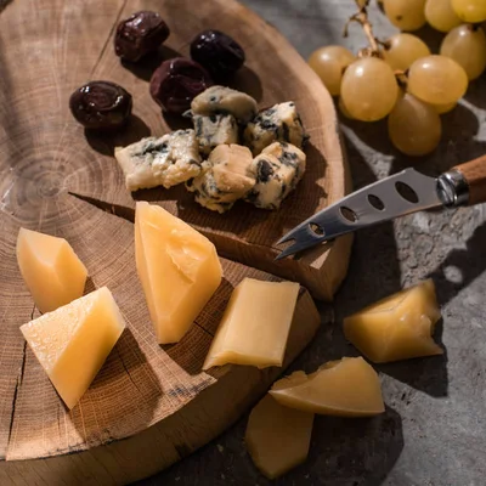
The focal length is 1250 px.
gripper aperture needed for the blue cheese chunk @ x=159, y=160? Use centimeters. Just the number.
2.1
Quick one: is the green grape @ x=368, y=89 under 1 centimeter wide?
no
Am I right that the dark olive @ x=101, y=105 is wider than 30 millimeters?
no
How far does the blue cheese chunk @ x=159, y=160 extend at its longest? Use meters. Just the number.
0.033
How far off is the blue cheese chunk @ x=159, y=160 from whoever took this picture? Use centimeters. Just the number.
51.9
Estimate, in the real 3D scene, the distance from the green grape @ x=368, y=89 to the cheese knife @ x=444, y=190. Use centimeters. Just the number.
6.0
